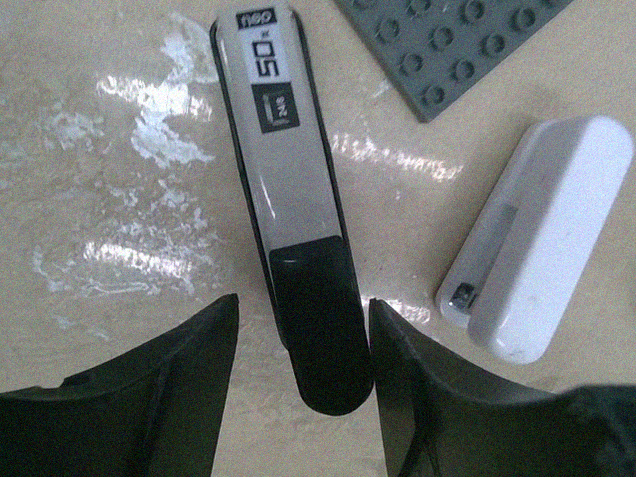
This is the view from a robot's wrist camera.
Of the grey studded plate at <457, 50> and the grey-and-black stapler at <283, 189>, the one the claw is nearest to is the grey-and-black stapler.
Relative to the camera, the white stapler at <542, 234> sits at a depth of 14.7 cm.
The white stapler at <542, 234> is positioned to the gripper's right.
